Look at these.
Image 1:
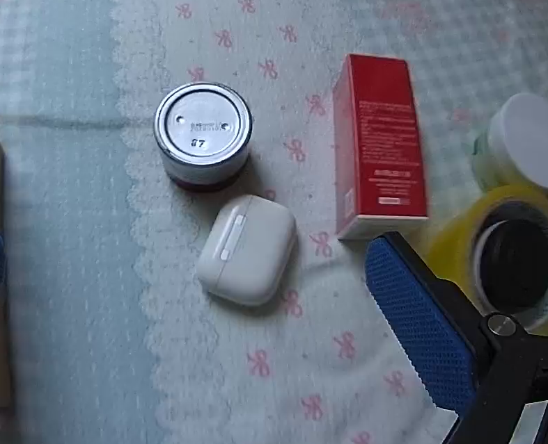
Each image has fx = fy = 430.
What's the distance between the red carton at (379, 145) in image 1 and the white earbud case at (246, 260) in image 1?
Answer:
9.9 cm
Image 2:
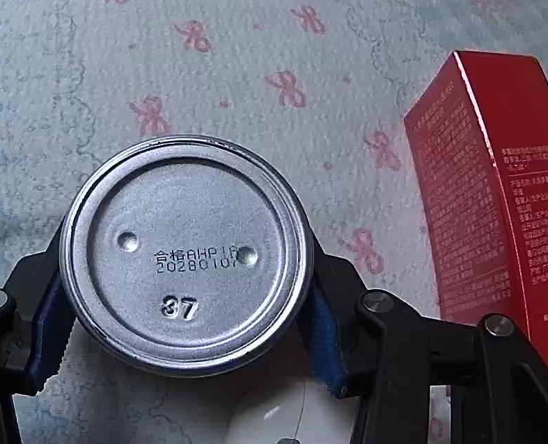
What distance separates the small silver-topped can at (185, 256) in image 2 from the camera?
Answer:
9.2 cm
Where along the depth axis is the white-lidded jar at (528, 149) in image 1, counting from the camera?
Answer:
25.3 cm
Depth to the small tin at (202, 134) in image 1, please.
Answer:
23.2 cm
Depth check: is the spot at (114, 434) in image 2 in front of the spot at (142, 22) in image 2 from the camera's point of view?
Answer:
yes
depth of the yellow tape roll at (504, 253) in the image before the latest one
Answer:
22.8 cm
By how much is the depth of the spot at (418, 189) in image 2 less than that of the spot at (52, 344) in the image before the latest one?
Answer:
6.7 cm
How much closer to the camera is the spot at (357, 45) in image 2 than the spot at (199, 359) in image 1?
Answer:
6.0 cm
